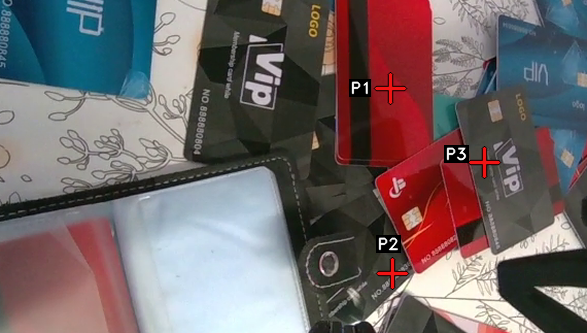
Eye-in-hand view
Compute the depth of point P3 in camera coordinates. 23.2 centimetres
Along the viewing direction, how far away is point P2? 21.4 centimetres
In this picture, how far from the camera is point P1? 21.6 centimetres
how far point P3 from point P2 7.9 centimetres
